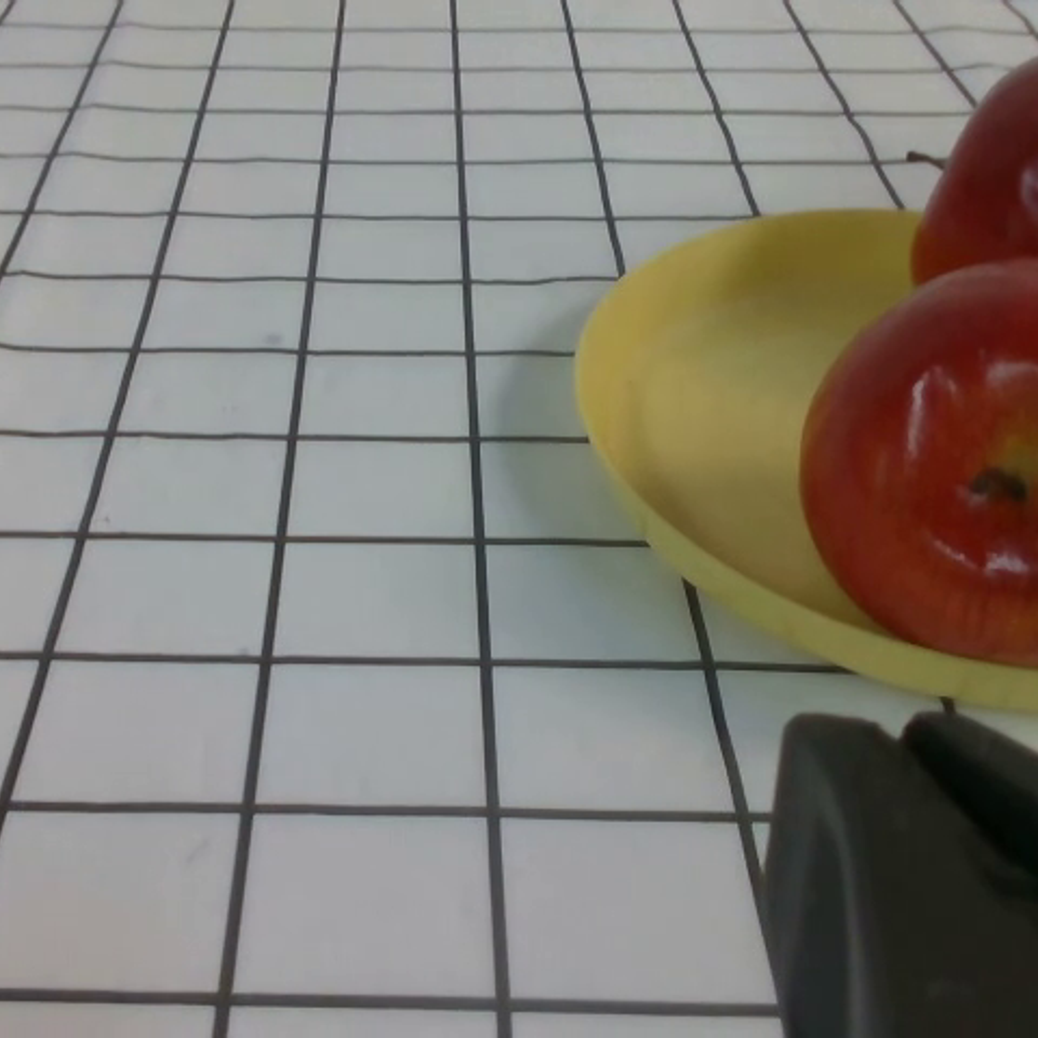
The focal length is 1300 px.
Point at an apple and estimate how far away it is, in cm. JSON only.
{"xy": [939, 476], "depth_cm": 25.0}
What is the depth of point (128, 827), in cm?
25.8
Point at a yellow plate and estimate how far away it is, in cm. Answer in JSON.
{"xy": [703, 357], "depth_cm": 36.9}
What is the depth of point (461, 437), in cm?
34.8
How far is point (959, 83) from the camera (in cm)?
50.3
